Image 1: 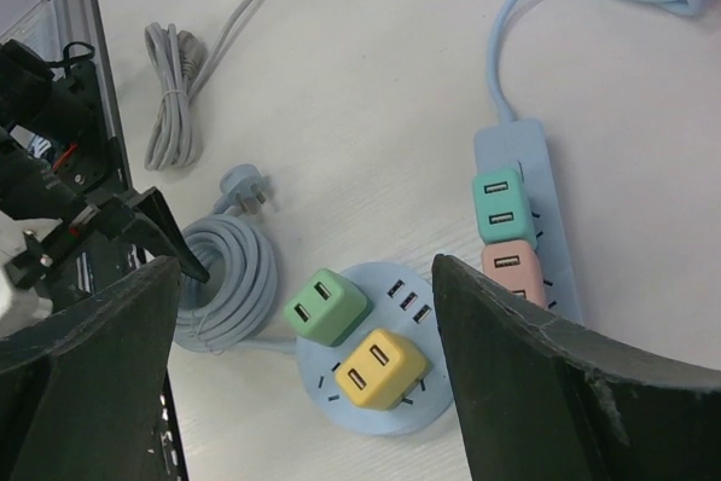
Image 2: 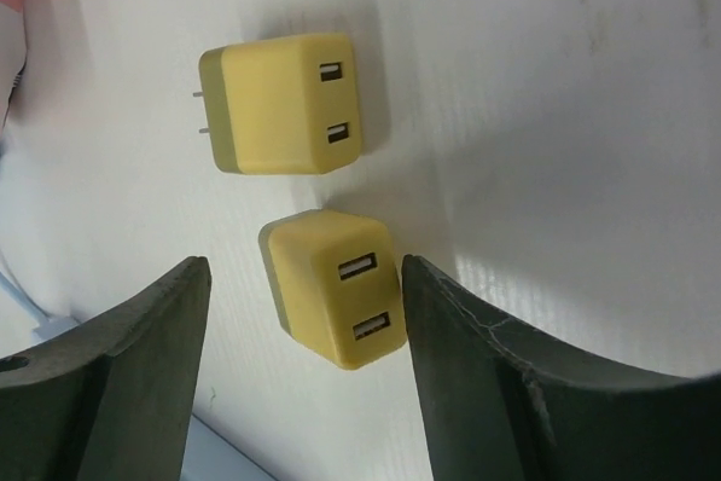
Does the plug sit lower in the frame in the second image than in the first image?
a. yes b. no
b.
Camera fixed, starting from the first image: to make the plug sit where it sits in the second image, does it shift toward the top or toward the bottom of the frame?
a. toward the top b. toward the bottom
a.
